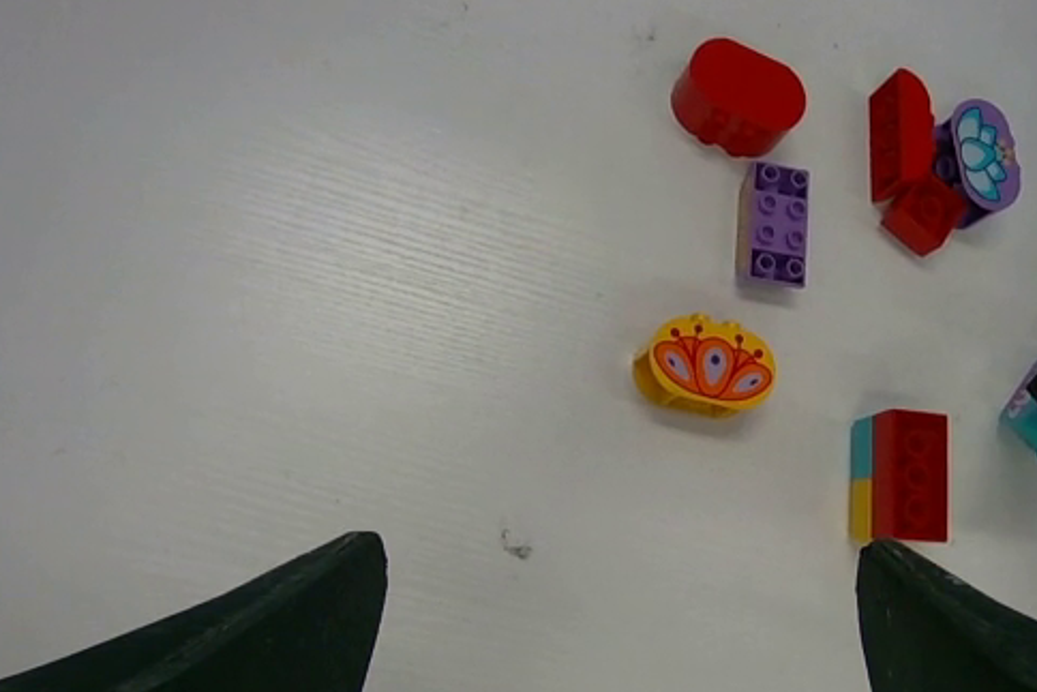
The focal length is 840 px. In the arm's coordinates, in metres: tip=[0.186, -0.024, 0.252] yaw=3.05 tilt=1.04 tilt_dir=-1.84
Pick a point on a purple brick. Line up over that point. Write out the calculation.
Purple brick: pixel (770, 256)
Where the gripper would land: (482, 558)
Offset right in the picture: about 0.133 m
Offset up in the picture: about 0.149 m
Picture right, in the arm's axes = (cos(yaw), sin(yaw)) = (cos(3.05), sin(3.05)) = (-0.996, 0.091)
Picture up, in the arm's axes = (-sin(yaw), cos(yaw)) = (-0.091, -0.996)
Move = offset right * picture right + offset up * picture up = 0.133 * (-0.996, 0.091) + 0.149 * (-0.091, -0.996) = (-0.146, -0.136) m
Target = tip + move = (0.186, -0.024) + (-0.146, -0.136) = (0.040, -0.160) m
Length of the move = sqrt((-0.146)^2 + (-0.136)^2) = 0.200 m
Lined up before the move (within 0.02 m)? 0.200 >= 0.02, so no
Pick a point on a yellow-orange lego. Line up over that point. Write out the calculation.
Yellow-orange lego: pixel (703, 367)
Where the gripper would land: (482, 558)
Offset right in the picture: about 0.095 m
Offset up in the picture: about 0.088 m
Picture right, in the arm's axes = (cos(yaw), sin(yaw)) = (cos(3.05), sin(3.05)) = (-0.996, 0.091)
Picture up, in the arm's axes = (-sin(yaw), cos(yaw)) = (-0.091, -0.996)
Move = offset right * picture right + offset up * picture up = 0.095 * (-0.996, 0.091) + 0.088 * (-0.091, -0.996) = (-0.103, -0.079) m
Target = tip + move = (0.186, -0.024) + (-0.103, -0.079) = (0.083, -0.103) m
Length of the move = sqrt((-0.103)^2 + (-0.079)^2) = 0.130 m
Lined up before the move (within 0.02 m)? 0.130 >= 0.02, so no
